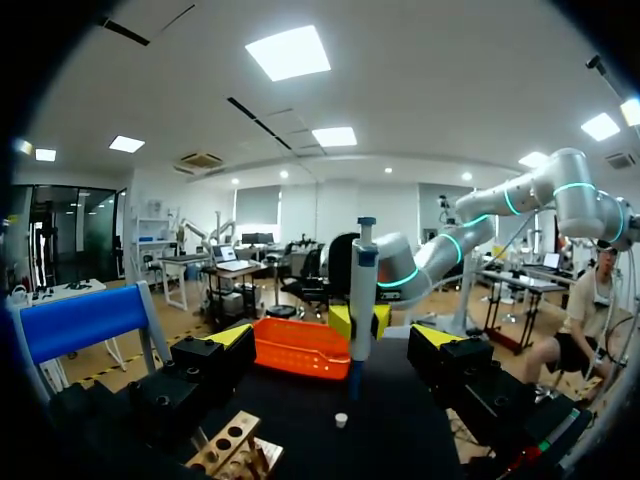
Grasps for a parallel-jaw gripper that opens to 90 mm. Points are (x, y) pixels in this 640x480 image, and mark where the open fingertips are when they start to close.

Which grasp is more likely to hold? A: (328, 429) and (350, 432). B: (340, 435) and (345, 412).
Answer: B

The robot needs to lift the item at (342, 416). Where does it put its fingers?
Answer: [[330, 422], [352, 423]]

